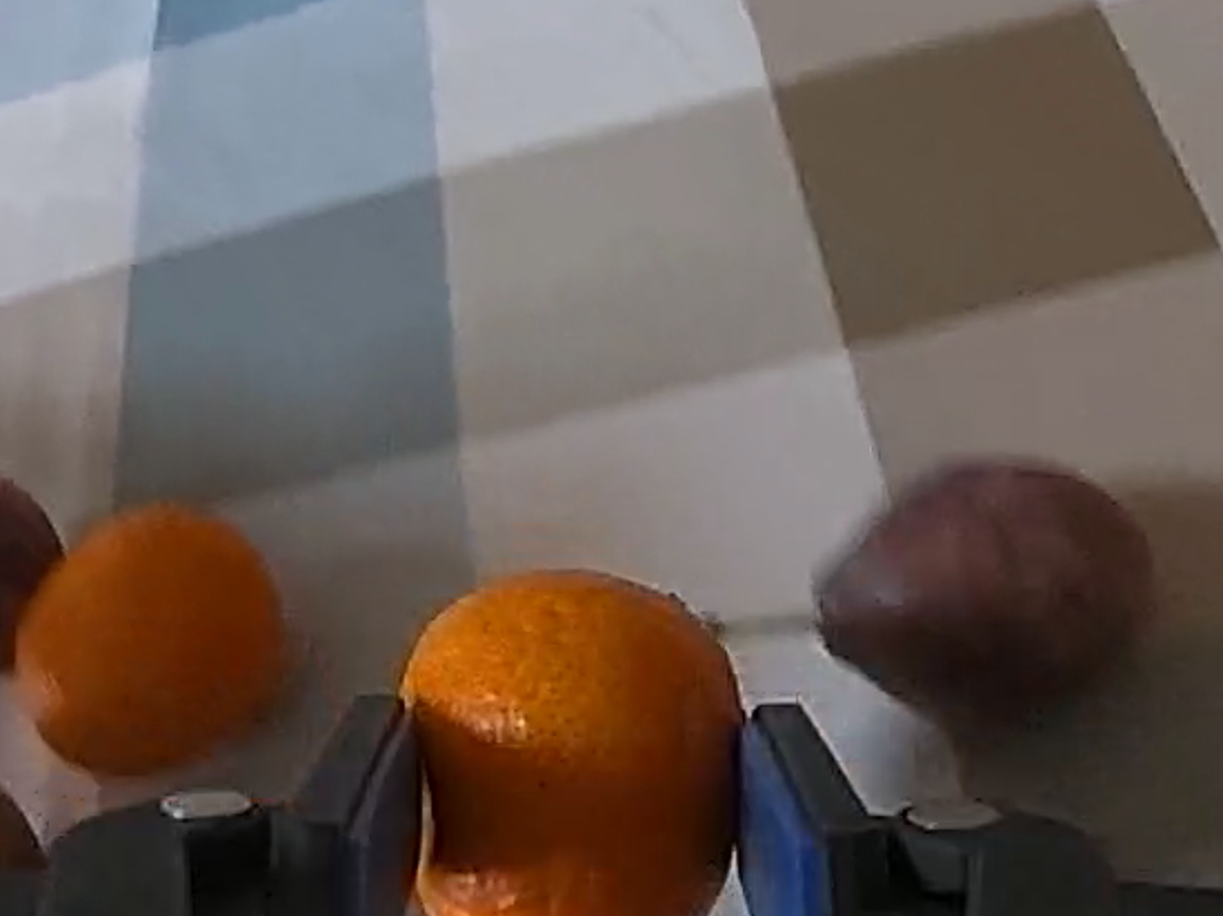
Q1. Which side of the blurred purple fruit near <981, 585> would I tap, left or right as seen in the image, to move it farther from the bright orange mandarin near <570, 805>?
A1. left

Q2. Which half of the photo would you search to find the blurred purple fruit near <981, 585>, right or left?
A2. right

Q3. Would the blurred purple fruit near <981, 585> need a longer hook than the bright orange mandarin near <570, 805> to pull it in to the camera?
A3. yes

